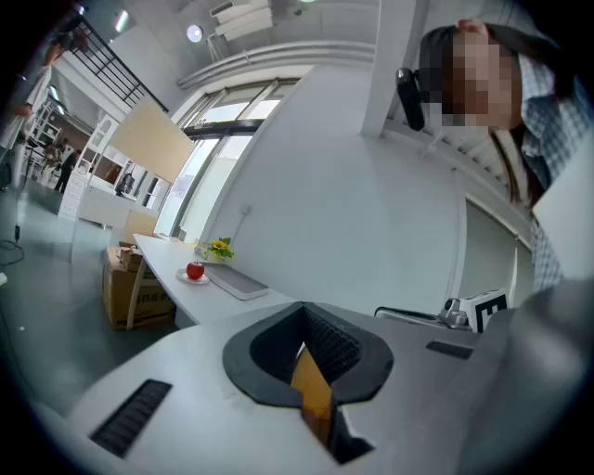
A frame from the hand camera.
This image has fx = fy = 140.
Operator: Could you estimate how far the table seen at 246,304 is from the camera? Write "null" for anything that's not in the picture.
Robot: 0.516 meters
